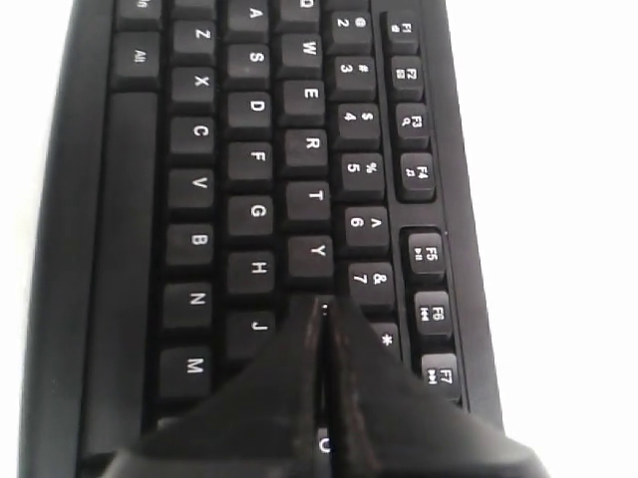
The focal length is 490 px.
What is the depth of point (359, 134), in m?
0.169
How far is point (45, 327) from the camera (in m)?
0.150
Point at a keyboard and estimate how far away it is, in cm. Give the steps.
Location: (255, 153)
Endpoints: (39, 239), (476, 239)
Size in the image = 476 - 39 = 437 px
Physical size ≈ 14.3 cm
Depth = focal length · physical size / size in the image = 490 · 14.3 / 437 = 16.0 cm
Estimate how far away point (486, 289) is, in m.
0.184
